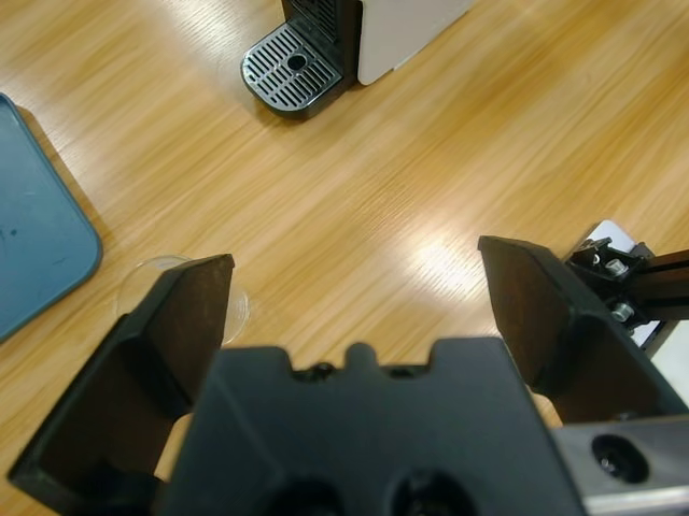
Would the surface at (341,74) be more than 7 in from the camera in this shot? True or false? True
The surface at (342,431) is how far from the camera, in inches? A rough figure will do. Its depth is about 2 in.
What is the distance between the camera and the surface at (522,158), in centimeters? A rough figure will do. 34 cm.
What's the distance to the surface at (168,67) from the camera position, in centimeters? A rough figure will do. It's roughly 33 cm from the lens.
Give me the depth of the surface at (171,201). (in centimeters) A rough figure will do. 31 cm or so.
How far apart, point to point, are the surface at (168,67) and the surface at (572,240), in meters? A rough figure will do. They're about 0.46 m apart.
